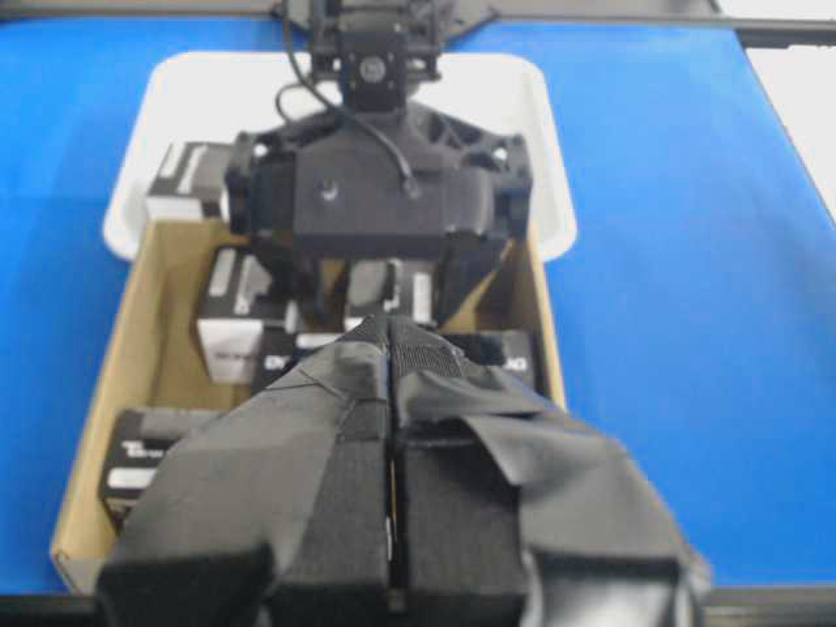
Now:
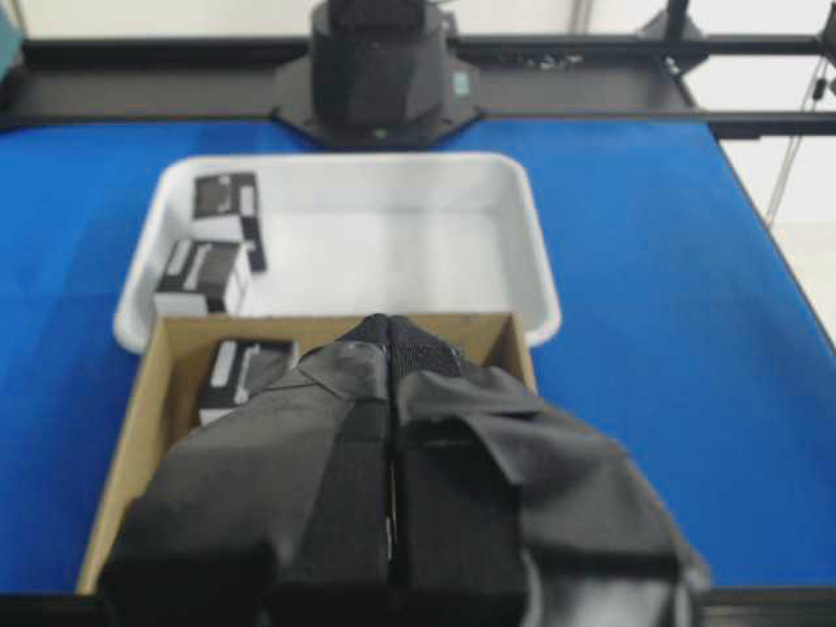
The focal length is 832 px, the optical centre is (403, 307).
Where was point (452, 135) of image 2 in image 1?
[464, 36]
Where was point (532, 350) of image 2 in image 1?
[546, 265]
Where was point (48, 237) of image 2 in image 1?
[36, 136]
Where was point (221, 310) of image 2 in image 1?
[217, 214]
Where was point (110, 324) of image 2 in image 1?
[100, 230]
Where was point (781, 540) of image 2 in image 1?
[801, 466]
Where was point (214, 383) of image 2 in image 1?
[213, 292]
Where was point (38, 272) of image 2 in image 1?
[25, 173]
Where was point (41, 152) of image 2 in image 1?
[27, 46]
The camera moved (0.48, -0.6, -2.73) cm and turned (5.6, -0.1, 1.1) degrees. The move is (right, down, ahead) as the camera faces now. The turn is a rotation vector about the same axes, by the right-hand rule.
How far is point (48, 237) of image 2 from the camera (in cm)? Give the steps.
Same point in image 1: (36, 136)
Lens distortion: small
Without the rotation = (36, 136) rotated by (-5.6, 0.1, -1.1) degrees = (41, 226)
Disparity in y = 226 − 237 = -11 px
Pixels from centre = 226 − 307 = -81 px
Depth = (focal length × move down − pixels from centre × move ahead) ÷ disparity = (832 × (-0.6) − (-81) × (-2.73)) ÷ (-11) = (-499.2 − 221.13) ÷ (-11) = -720.33 ÷ (-11) = 65.5 cm
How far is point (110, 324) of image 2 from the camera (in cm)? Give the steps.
Same point in image 1: (100, 230)
Lens distortion: small
Without the rotation = (100, 230) rotated by (-5.6, 0.1, -1.1) degrees = (102, 317)
Disparity in x = 102 − 110 = -8 px, too small to triangulate
Estimated depth ≈ 57.4 cm
